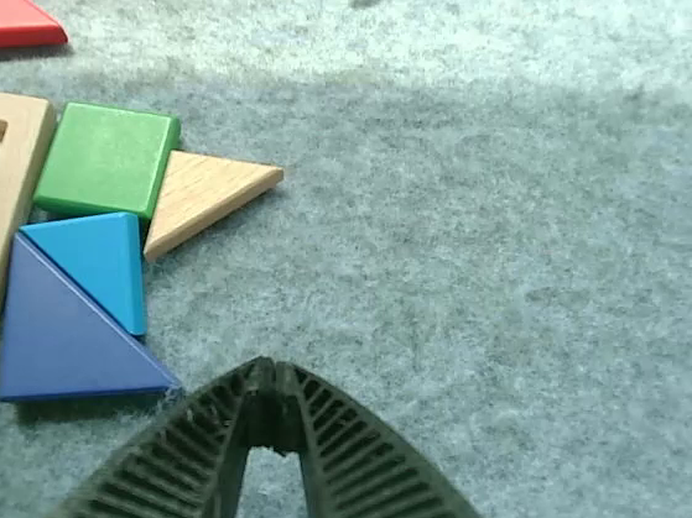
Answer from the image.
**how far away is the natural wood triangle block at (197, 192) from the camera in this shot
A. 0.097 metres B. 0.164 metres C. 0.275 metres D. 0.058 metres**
B. 0.164 metres

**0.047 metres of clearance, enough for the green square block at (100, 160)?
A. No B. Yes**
B. Yes

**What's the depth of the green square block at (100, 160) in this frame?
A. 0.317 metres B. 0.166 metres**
B. 0.166 metres

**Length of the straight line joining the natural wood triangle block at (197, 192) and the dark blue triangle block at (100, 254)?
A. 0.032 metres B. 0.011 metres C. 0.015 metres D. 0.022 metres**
A. 0.032 metres

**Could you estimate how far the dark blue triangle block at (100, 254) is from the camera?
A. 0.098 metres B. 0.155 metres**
B. 0.155 metres

